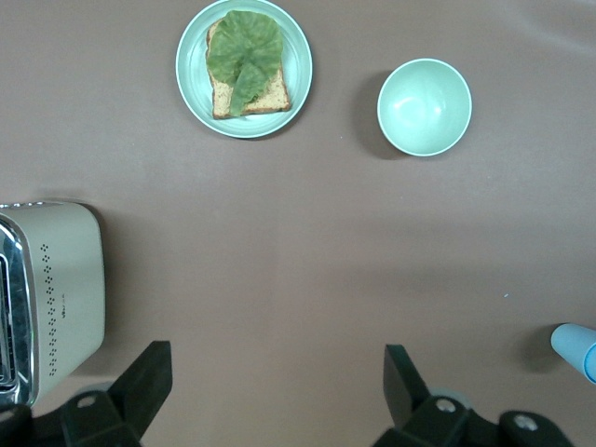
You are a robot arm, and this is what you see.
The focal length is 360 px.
1. Using pixel coordinates with the origin at the top-left corner, does the toaster have a larger x value than the cup?
no
2. If the toaster were mistakenly moved to exactly where the cup is, would it shift to the left or right?
right
